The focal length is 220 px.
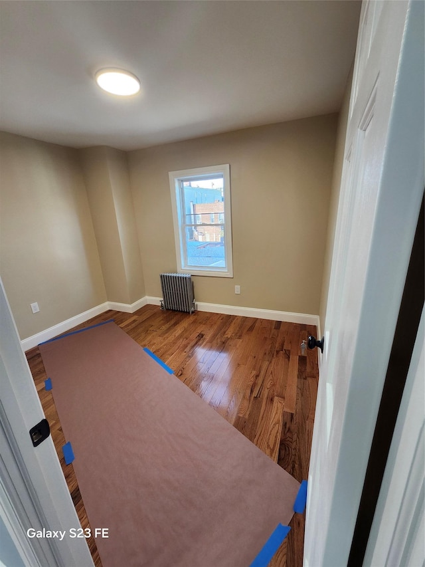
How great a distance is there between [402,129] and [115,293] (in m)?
3.85

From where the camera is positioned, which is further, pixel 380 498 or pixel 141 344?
pixel 141 344

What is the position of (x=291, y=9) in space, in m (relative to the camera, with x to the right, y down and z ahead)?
(0.39, -1.35, 1.10)

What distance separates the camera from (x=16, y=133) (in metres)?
2.42

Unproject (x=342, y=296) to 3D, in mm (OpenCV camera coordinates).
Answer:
(358, 35, 614)

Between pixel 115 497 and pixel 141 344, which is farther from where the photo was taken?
pixel 141 344

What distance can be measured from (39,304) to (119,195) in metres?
1.80

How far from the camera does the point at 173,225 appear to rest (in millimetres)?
3305

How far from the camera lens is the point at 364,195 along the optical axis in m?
0.36

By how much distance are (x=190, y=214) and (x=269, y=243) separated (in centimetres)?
125

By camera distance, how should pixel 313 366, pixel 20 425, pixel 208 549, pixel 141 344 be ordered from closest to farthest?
pixel 20 425 < pixel 208 549 < pixel 313 366 < pixel 141 344

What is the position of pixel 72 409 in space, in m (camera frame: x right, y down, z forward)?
(-1.13, 1.01, 1.80)

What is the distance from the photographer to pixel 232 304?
3297 millimetres

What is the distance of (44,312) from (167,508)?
269cm

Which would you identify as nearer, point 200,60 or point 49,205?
point 200,60

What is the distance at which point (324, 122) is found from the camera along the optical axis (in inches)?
89.7

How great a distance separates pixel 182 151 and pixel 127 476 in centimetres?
332

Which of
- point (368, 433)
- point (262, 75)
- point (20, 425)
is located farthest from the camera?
point (262, 75)

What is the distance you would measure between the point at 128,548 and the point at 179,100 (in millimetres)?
2911

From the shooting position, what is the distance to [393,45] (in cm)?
26

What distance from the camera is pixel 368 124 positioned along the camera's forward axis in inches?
17.2

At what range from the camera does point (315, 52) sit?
140 centimetres

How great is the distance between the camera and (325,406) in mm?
689
